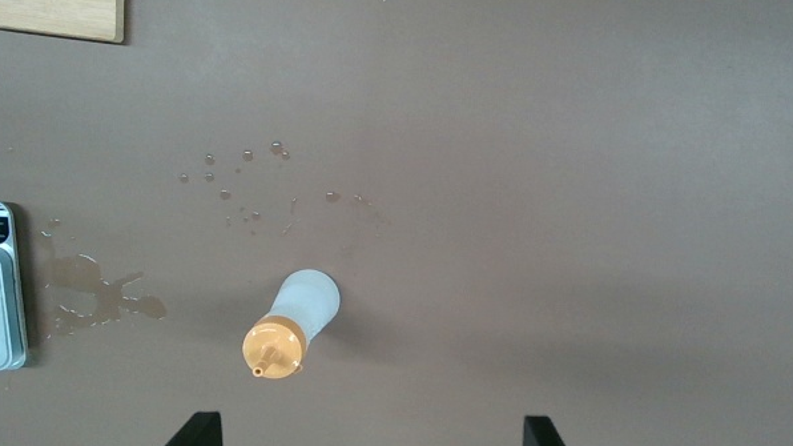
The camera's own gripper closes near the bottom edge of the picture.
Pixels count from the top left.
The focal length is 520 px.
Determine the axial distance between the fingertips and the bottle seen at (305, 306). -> 34.4 centimetres
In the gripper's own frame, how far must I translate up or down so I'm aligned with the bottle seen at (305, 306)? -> Down 4.7 centimetres
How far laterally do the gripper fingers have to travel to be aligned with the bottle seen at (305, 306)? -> Left 9.0 centimetres
